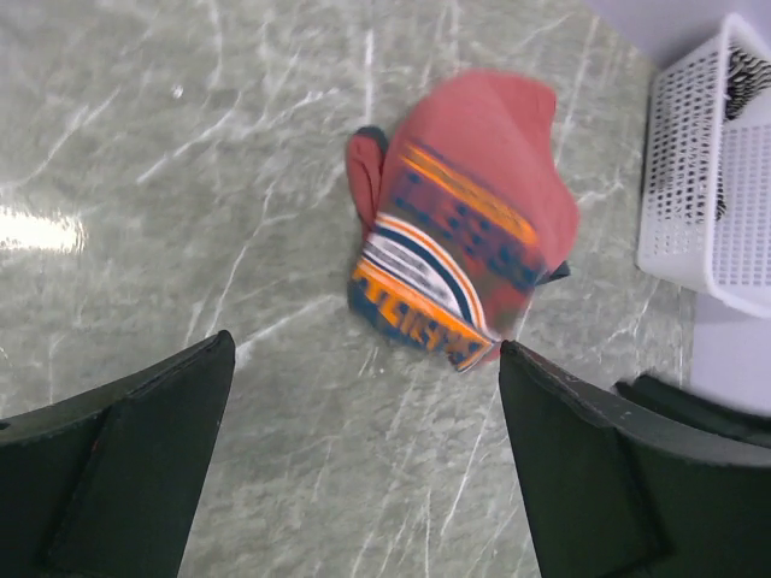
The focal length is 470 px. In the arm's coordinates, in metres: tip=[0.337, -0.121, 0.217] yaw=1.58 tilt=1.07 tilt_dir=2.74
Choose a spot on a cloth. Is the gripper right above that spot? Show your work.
Cloth: at (466, 210)
Going straight down, the gripper lands at: (197, 328)
Gap right in the image ≈ 0.179 m
Gap up in the image ≈ 0.092 m
Image right, in the arm's axes = (cos(yaw), sin(yaw)) = (cos(1.58), sin(1.58)) = (-0.009, 1.000)
Image up, in the arm's axes = (-sin(yaw), cos(yaw)) = (-1.000, -0.009)
Move = gap right × image right + gap up × image up = 0.179 × (-0.009, 1.000) + 0.092 × (-1.000, -0.009) = (-0.094, 0.178) m
Target = tip + move = (0.337, -0.121) + (-0.094, 0.178) = (0.243, 0.057) m
Distance to move = √((-0.094)² + 0.178²) = 0.201 m
Lined up (within 0.02 m)? 0.201 ≥ 0.02, so no
